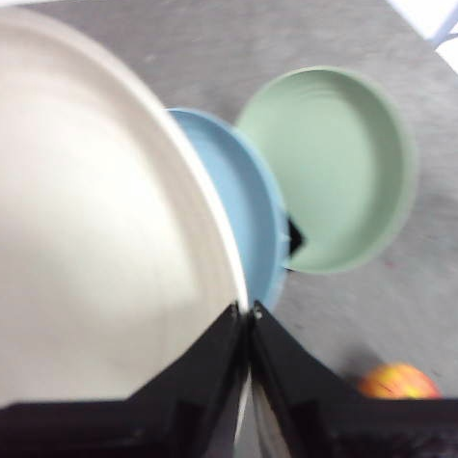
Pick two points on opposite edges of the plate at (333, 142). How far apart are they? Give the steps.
Physical span ≈ 18.8 cm
Edges: (300, 69), (370, 258)
Span in pixels = sqrt((370 - 300)^2 + (258 - 69)^2) = 202 px
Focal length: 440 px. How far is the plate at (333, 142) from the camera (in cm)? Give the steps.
Depth = focal length * physical span / span in pixels = 440 * 18.8 / 202 = 41.0 cm
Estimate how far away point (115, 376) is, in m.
0.160
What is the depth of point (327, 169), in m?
0.437
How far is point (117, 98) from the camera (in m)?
0.137
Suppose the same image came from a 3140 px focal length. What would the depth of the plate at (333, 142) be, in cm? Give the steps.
Depth = focal length * physical span / span in pixels = 3140 * 18.8 / 202 = 292.2 cm
